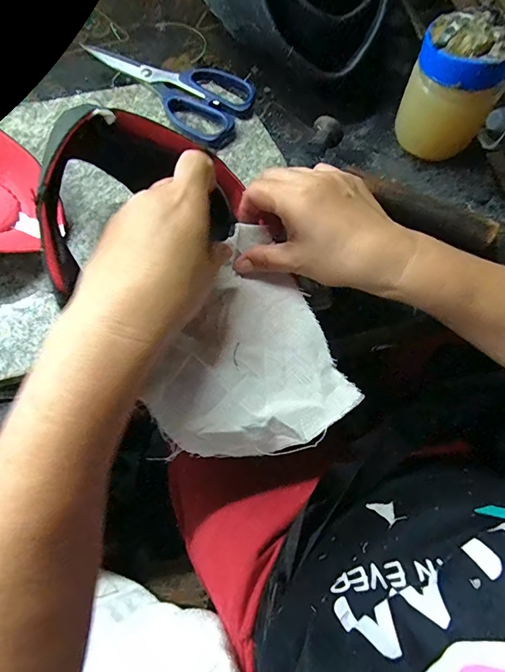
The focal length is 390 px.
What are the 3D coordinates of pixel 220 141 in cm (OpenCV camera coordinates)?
(-3.0, -18.4, 37.2)

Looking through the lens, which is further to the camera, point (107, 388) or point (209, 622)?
point (209, 622)

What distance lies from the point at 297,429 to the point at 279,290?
0.367ft

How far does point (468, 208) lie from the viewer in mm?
362

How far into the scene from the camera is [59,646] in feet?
0.582

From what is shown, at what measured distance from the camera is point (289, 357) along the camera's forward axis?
279 millimetres

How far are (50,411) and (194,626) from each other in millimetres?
369

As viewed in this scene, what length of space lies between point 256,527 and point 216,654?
4.85 inches

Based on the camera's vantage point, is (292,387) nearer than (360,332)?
Yes

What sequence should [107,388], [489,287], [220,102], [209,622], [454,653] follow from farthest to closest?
[209,622], [220,102], [489,287], [454,653], [107,388]

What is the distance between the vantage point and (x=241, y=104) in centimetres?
38.0

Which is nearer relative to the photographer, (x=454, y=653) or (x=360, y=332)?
(x=454, y=653)

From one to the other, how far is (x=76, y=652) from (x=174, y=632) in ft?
0.892

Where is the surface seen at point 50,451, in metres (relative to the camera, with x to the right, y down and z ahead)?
(-0.084, 0.048, 0.163)

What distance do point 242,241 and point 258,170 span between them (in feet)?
0.308

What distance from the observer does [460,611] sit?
205mm

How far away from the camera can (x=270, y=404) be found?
0.812 ft

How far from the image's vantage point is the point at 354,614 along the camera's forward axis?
0.246 metres

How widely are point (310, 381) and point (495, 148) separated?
3.558 feet

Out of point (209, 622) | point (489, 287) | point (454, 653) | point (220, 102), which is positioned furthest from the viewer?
point (209, 622)

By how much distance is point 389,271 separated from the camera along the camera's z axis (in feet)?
0.839

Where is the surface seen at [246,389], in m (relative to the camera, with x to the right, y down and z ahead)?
(-0.004, 0.034, 0.246)

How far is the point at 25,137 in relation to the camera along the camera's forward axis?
1.228ft
